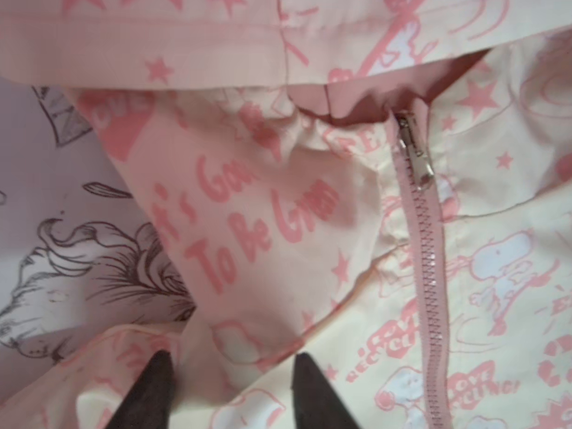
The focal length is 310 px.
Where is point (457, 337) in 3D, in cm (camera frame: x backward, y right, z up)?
(-18.2, 8.6, -5.9)

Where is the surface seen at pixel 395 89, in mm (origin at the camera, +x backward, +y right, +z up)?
(-131, 42, 47)

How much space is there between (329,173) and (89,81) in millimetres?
83

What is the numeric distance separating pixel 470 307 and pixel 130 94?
18.0 centimetres

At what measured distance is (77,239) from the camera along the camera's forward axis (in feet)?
0.362

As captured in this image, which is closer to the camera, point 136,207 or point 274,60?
point 274,60

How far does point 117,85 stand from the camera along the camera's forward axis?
7.5 centimetres

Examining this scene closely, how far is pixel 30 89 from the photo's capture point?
94 millimetres

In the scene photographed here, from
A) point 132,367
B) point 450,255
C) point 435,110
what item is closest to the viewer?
point 132,367

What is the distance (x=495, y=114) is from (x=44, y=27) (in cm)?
15.9

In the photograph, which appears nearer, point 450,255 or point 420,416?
point 450,255

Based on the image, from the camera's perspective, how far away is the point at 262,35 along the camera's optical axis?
0.087 metres

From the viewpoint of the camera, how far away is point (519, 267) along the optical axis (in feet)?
0.568

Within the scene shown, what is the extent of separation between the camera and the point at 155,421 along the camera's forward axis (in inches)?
2.76

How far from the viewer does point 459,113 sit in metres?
0.134

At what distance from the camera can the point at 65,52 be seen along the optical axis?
2.77 inches

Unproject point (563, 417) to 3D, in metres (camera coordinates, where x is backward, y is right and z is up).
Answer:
(-0.233, 0.169, -0.117)

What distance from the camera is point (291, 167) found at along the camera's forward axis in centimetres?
11.1

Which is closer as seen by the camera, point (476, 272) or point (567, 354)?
point (476, 272)

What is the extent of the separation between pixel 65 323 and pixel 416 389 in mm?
178

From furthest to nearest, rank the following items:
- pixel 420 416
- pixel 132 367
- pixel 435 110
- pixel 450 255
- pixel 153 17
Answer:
1. pixel 420 416
2. pixel 450 255
3. pixel 435 110
4. pixel 132 367
5. pixel 153 17

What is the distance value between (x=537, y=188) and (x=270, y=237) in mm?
130

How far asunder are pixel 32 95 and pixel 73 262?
0.059 m
